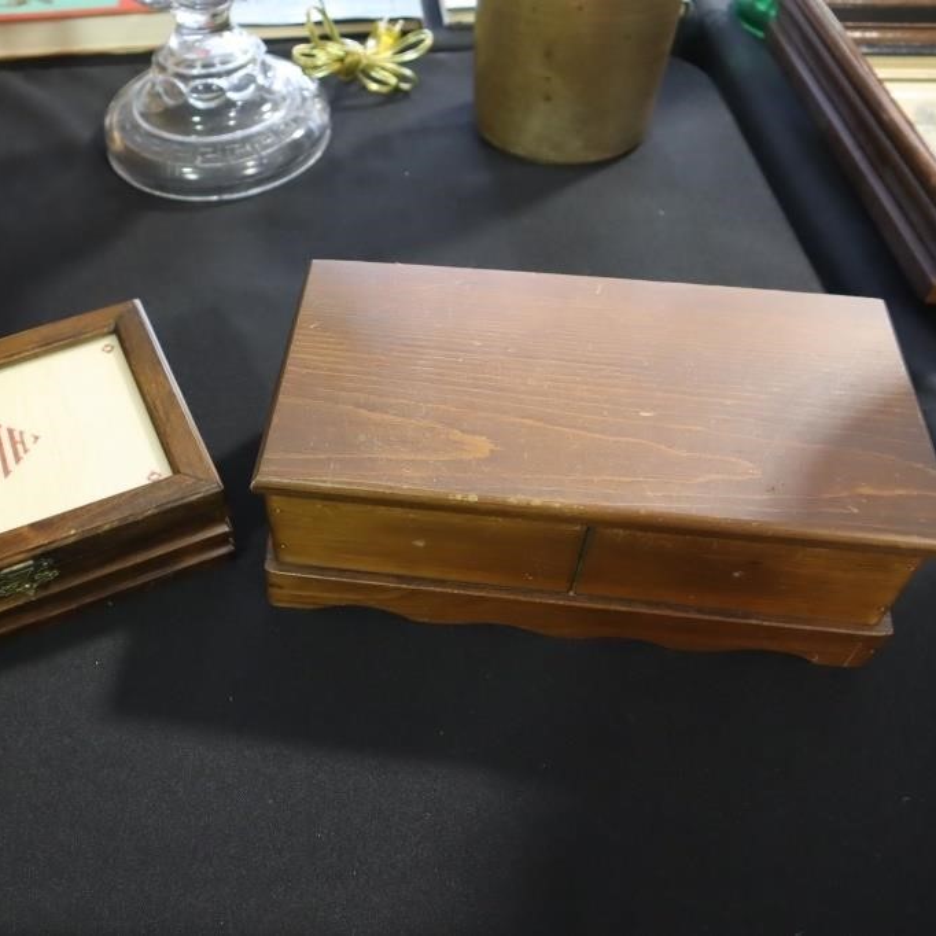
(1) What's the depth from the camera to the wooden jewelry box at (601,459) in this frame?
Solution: Around 62 cm.
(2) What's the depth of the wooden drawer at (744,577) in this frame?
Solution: Around 63 cm.
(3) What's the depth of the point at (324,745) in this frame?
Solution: Around 65 cm.
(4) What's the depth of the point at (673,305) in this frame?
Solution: Around 69 cm.
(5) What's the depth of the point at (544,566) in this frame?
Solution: Around 65 cm.
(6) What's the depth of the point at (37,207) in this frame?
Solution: Around 90 cm.
